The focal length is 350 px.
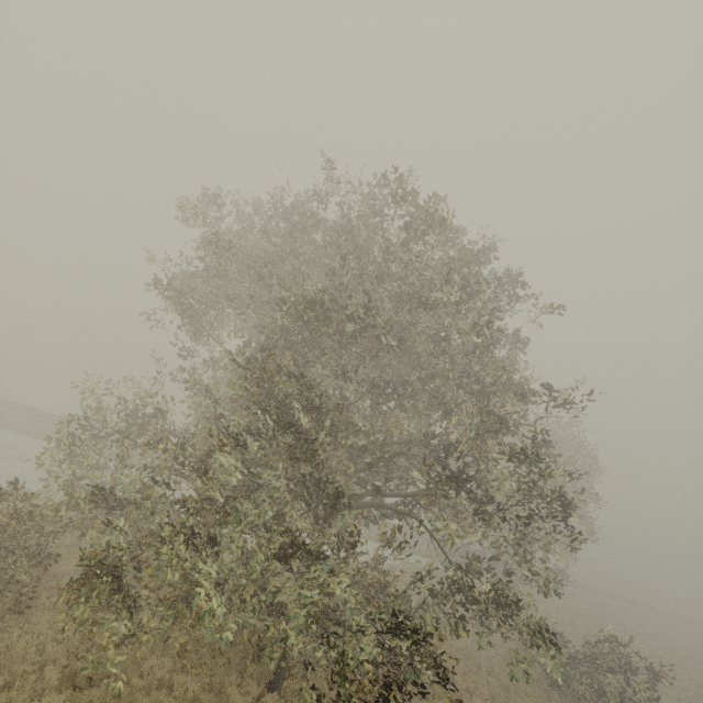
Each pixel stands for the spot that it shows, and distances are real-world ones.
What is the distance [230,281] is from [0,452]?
19733 millimetres

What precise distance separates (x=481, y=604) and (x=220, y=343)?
35.9 feet

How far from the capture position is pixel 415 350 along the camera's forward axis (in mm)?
11461

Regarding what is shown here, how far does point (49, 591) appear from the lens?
35.1 feet

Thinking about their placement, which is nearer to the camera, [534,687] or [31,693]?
[31,693]

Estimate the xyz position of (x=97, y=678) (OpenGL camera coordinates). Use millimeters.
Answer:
(-6234, -8011, -8617)

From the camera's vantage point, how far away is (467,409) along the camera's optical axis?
29.4ft

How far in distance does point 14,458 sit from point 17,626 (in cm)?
1544

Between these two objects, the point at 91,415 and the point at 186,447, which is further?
the point at 91,415

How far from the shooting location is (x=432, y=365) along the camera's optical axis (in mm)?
9844

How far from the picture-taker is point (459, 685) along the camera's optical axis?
44.0 ft

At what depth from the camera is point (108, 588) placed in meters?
7.44

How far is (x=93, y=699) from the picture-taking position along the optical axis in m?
7.81

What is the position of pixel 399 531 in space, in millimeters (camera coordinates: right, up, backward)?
(1121, -4215, -8250)

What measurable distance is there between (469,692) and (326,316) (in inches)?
629

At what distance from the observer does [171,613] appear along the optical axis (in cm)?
664

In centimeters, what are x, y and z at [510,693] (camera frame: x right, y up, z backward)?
(636, -1370, -1408)

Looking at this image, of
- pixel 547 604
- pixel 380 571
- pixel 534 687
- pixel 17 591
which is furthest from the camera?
pixel 547 604

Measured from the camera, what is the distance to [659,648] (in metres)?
27.0

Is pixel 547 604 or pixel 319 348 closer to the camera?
pixel 319 348

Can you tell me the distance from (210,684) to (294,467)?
6.47m

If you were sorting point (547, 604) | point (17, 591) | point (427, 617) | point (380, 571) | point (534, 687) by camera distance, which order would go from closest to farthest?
point (427, 617)
point (17, 591)
point (380, 571)
point (534, 687)
point (547, 604)

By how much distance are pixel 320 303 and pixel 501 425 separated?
5912 millimetres
